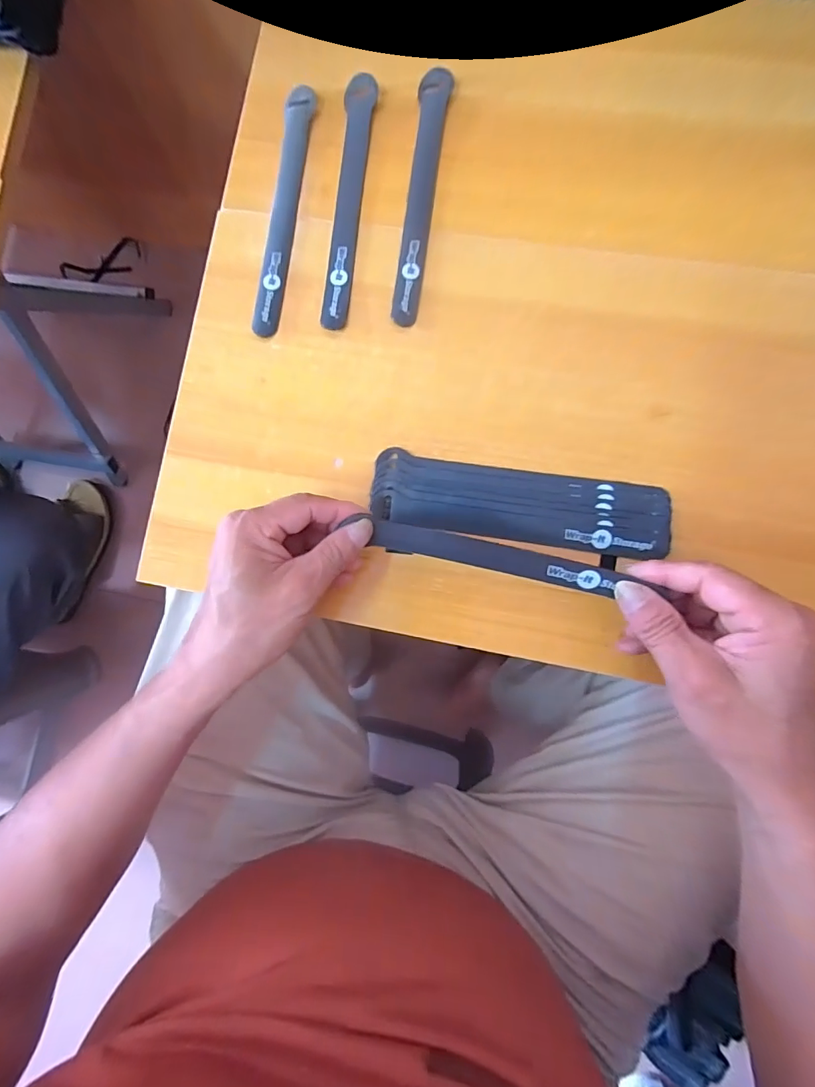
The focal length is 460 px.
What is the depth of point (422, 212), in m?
0.344
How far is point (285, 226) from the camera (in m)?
0.356
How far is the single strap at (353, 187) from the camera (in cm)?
35.2
